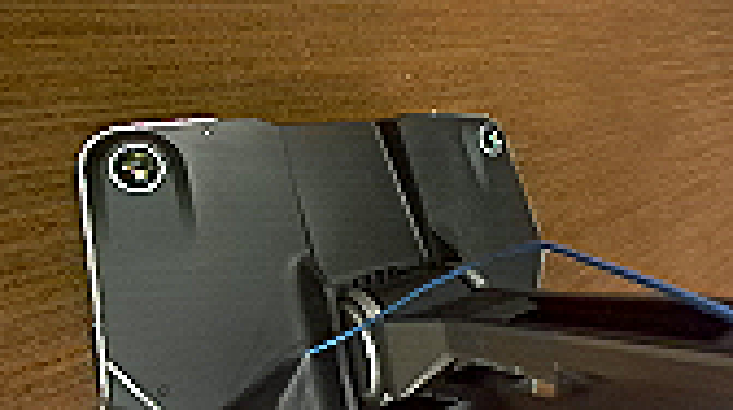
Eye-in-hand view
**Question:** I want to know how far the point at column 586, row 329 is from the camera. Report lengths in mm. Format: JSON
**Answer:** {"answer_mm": 252}

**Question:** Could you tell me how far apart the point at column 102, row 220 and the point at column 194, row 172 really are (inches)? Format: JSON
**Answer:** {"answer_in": 4.1}

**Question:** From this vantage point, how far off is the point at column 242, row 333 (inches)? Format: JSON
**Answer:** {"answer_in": 17.1}

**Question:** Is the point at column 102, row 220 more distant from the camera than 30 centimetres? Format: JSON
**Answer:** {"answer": true}

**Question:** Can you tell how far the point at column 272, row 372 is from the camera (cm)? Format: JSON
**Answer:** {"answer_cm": 43.6}

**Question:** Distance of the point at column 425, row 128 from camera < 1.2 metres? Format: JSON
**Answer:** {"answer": true}

